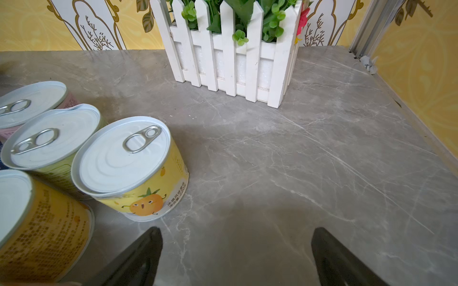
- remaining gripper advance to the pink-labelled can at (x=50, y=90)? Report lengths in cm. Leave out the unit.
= 13.6
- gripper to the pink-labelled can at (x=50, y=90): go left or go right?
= left
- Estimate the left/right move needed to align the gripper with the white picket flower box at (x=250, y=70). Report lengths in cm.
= 2.3 right
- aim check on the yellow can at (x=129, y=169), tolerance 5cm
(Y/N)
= N
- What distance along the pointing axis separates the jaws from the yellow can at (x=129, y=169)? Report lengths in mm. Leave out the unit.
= 44
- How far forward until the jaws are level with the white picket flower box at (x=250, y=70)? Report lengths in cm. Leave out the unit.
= 19.1
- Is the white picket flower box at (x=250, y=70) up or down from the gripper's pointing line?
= up
